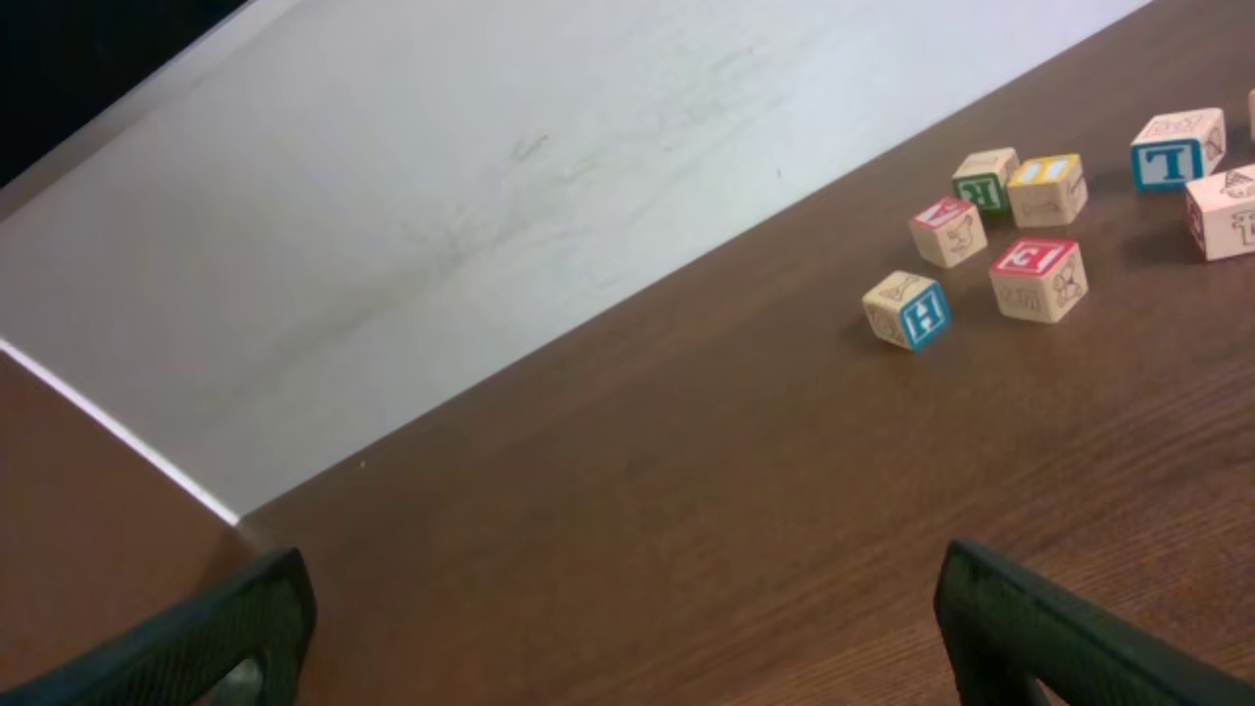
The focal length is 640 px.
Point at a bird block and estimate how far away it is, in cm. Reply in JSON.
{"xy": [1040, 281], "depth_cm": 30.9}
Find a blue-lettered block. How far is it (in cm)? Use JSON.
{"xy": [904, 302], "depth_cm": 34.5}
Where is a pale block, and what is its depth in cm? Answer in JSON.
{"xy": [948, 228], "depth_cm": 38.5}
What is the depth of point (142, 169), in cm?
54.2
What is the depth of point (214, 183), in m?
0.550
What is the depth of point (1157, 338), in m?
0.282
